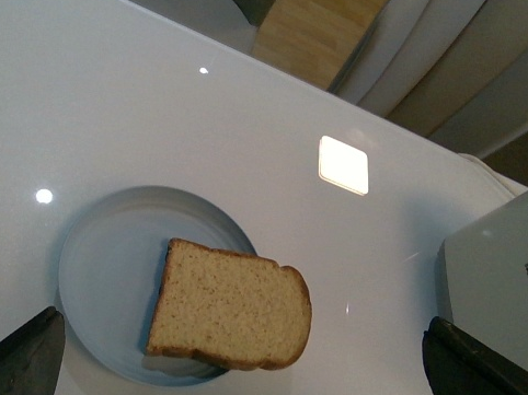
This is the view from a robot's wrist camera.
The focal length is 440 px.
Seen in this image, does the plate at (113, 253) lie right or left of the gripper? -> Left.
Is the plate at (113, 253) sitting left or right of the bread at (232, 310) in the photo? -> Left.
